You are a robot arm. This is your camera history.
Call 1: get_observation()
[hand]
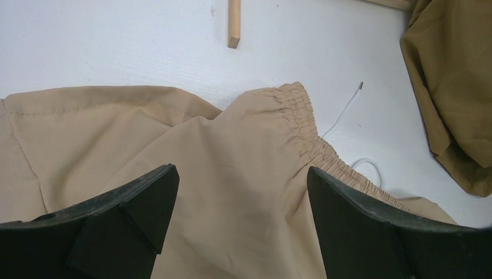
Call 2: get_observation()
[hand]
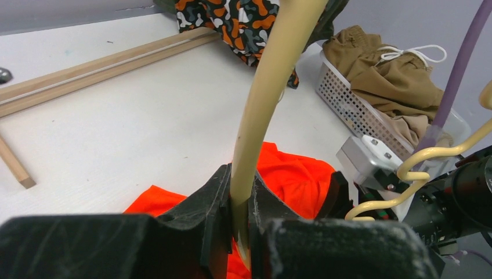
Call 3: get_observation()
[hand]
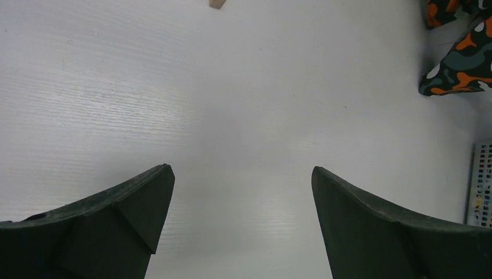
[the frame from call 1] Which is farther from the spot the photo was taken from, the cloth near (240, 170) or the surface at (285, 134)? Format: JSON {"answer": "surface at (285, 134)"}
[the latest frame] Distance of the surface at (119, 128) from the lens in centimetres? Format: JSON {"answer_cm": 23}
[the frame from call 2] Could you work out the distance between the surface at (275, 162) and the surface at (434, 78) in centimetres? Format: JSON {"answer_cm": 55}
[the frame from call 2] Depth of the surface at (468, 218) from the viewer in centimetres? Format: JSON {"answer_cm": 22}
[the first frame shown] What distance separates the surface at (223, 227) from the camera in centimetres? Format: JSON {"answer_cm": 24}
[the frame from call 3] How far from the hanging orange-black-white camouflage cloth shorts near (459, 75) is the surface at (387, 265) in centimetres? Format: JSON {"answer_cm": 47}
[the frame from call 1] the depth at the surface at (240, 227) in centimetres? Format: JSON {"answer_cm": 24}
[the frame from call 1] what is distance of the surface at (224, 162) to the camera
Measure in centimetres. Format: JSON {"answer_cm": 25}
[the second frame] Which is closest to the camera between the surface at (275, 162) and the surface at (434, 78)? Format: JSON {"answer": "surface at (275, 162)"}
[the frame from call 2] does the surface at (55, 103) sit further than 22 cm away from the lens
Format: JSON {"answer": true}
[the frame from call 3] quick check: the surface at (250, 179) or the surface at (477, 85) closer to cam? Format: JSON {"answer": "surface at (250, 179)"}
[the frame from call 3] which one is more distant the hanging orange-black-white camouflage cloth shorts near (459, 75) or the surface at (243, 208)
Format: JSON {"answer": "hanging orange-black-white camouflage cloth shorts near (459, 75)"}
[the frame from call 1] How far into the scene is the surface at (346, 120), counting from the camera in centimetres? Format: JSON {"answer_cm": 38}
